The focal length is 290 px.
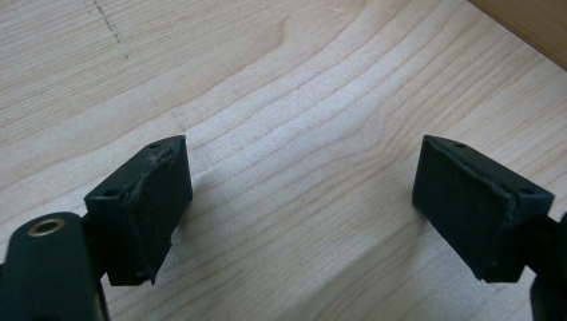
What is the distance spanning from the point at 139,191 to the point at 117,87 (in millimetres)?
78

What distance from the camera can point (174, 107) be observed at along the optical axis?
0.115 m

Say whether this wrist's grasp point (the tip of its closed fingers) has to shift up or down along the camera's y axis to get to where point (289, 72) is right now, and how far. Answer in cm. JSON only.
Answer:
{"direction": "up", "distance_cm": 3.9}

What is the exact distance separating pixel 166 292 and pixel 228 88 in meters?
0.077

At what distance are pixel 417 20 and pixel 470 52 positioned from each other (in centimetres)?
2.8

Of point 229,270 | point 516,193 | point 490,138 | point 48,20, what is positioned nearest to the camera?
point 516,193

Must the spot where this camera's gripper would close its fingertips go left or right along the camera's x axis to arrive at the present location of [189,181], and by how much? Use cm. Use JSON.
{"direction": "left", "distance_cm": 4.0}

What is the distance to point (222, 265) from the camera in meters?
0.091

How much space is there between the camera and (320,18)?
13.7cm

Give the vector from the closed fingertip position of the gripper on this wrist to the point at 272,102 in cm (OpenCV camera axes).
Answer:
(-1.4, -2.5, 0.5)

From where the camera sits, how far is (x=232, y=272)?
90mm

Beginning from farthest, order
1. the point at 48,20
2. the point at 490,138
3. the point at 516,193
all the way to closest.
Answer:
the point at 48,20, the point at 490,138, the point at 516,193

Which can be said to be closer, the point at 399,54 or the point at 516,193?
the point at 516,193

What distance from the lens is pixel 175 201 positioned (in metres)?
0.079

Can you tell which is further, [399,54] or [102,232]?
[399,54]

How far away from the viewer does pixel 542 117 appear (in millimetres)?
116

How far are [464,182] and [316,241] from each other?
47mm

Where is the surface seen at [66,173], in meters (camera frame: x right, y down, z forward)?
(-0.078, 0.004, 0.103)

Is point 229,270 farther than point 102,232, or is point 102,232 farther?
point 229,270

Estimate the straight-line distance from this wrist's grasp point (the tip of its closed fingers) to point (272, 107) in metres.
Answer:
0.028

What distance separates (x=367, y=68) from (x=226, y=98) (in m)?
0.061

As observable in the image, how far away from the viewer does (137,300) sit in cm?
8.6

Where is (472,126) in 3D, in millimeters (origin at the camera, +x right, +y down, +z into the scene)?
(74, -14, 114)

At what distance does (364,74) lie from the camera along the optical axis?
0.405 ft

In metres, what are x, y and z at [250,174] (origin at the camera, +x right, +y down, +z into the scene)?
(-0.012, 0.005, 0.104)

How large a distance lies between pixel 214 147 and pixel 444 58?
107 mm

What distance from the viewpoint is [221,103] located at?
116 millimetres
